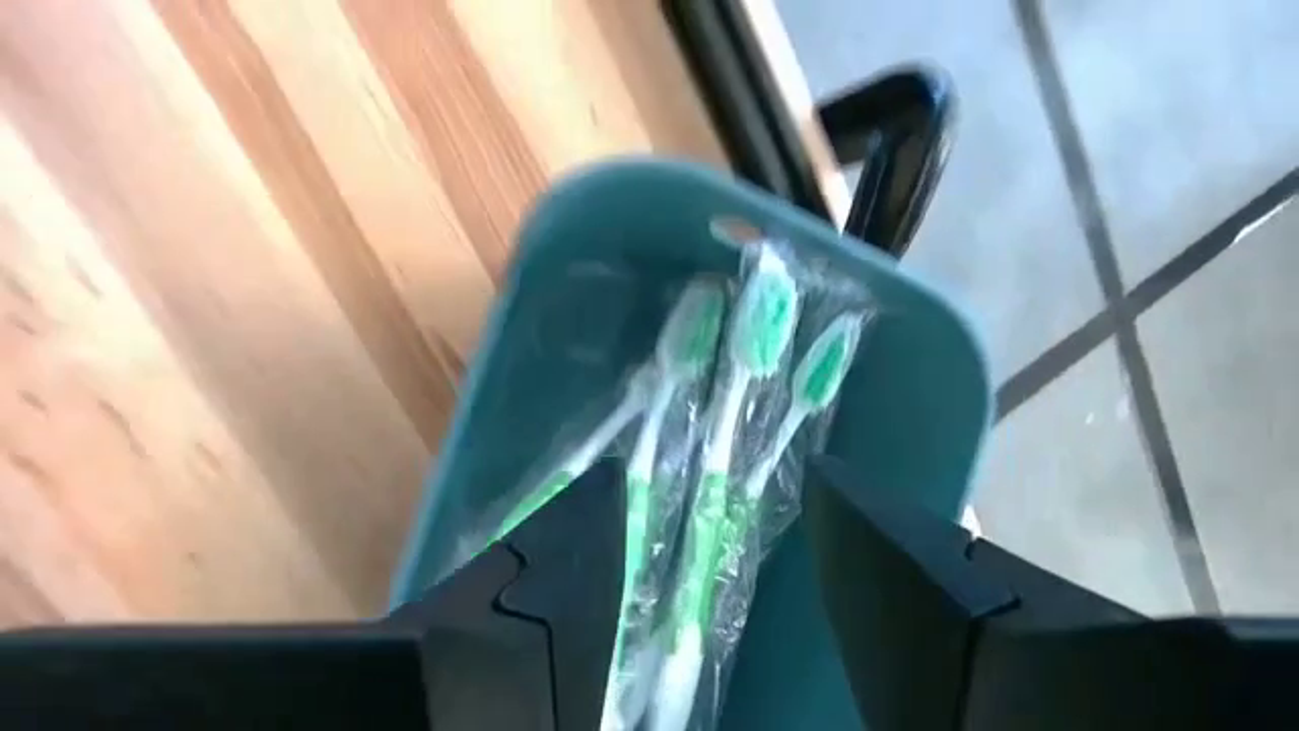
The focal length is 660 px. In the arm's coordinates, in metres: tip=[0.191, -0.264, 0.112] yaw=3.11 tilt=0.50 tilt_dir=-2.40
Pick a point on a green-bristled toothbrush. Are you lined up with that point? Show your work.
Green-bristled toothbrush: pixel (760, 325)
Where the gripper would land: (565, 413)
Error right in the image ≈ 0.041 m
Error up in the image ≈ 0.027 m
Image right, in the arm's axes = (cos(yaw), sin(yaw)) = (cos(3.11), sin(3.11)) = (-1.000, 0.032)
Image up, in the arm's axes = (-sin(yaw), cos(yaw)) = (-0.032, -1.000)
Move = error right × image right + error up × image up = 0.041 × (-1.000, 0.032) + 0.027 × (-0.032, -1.000) = (-0.042, -0.026) m
Target = tip + move = (0.191, -0.264) + (-0.042, -0.026) = (0.149, -0.290) m
Distance to move = √((-0.042)² + (-0.026)²) = 0.049 m
Lined up (within 0.02 m)? 0.049 ≥ 0.02, so no
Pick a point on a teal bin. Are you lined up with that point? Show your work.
Teal bin: pixel (620, 240)
Where the gripper would land: (565, 413)
Error right in the image ≈ 0.010 m
Error up in the image ≈ 0.053 m
Image right, in the arm's axes = (cos(yaw), sin(yaw)) = (cos(3.11), sin(3.11)) = (-1.000, 0.032)
Image up, in the arm's axes = (-sin(yaw), cos(yaw)) = (-0.032, -1.000)
Move = error right × image right + error up × image up = 0.010 × (-1.000, 0.032) + 0.053 × (-0.032, -1.000) = (-0.012, -0.053) m
Target = tip + move = (0.191, -0.264) + (-0.012, -0.053) = (0.179, -0.317) m
Distance to move = √((-0.012)² + (-0.053)²) = 0.054 m
Lined up (within 0.02 m)? 0.054 ≥ 0.02, so no
